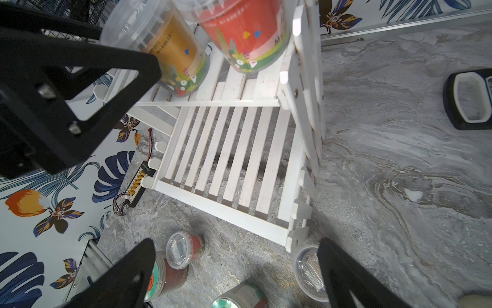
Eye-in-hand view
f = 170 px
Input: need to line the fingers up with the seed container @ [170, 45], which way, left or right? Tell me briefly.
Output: Going by the photo, left.
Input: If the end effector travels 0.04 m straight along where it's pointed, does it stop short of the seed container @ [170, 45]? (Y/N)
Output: Y.
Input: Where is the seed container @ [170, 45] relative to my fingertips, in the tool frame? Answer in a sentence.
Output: It's 0.056 m to the left, 0.096 m up and 0.098 m forward in the gripper's frame.
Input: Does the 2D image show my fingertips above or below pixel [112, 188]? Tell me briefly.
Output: The fingertips appear below pixel [112, 188] in the 2D image.
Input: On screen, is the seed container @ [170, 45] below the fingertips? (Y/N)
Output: N.
